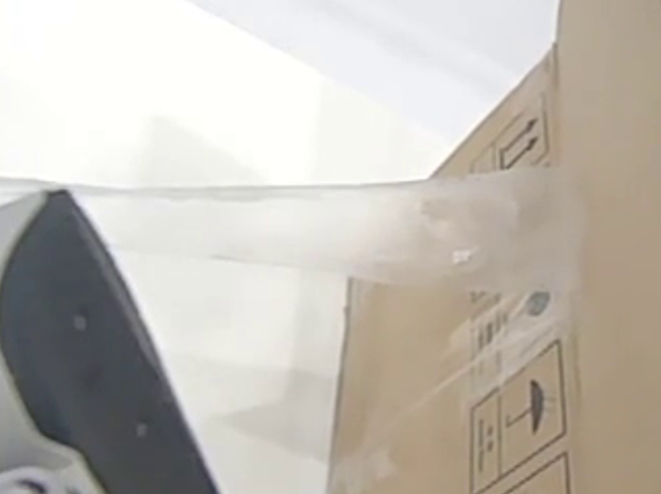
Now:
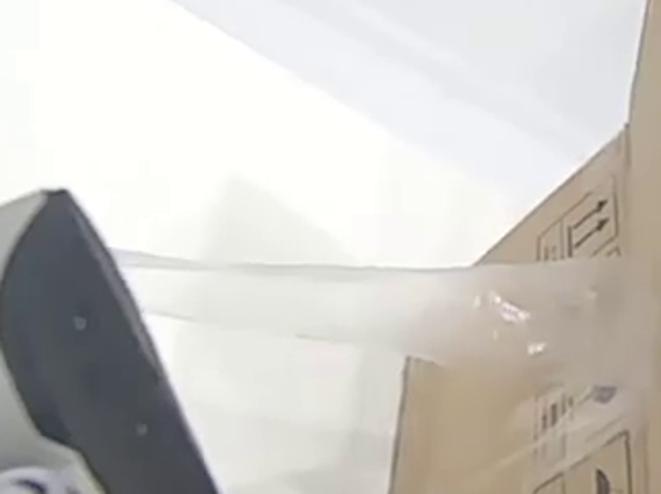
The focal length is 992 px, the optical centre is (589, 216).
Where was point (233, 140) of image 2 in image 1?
[159, 85]
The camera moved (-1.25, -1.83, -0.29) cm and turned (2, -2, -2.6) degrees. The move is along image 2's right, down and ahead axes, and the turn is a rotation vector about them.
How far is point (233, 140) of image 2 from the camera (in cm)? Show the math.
In image 1: (159, 85)
Lens distortion: too large to triangulate
Depth ~ 47.6 cm
